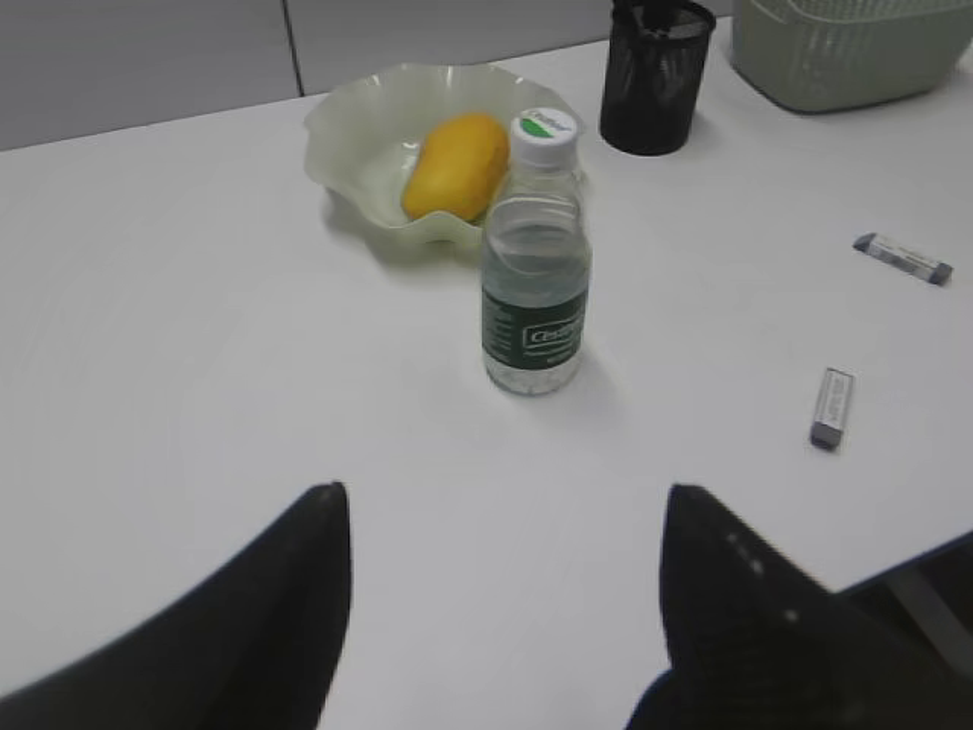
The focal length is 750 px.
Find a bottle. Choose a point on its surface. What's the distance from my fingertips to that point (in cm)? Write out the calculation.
Where the fingertips would meet: at (500, 535), depth: about 12.0 cm
Bottle: at (534, 274), depth: about 37.7 cm
Ahead = object depth - fingertip depth = 37.7 - 12.0 = 25.7 cm
Right of the fingertips: about 2.2 cm
Down from the fingertips: about -6.4 cm
Straight-line distance = sqrt(ahead^2 + right^2 + down^2) = sqrt(25.7^2 + 2.2^2 + (-6.4)^2) = 26.6 cm
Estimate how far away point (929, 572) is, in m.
0.376
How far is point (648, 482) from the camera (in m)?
0.404
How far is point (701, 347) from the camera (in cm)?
47.4
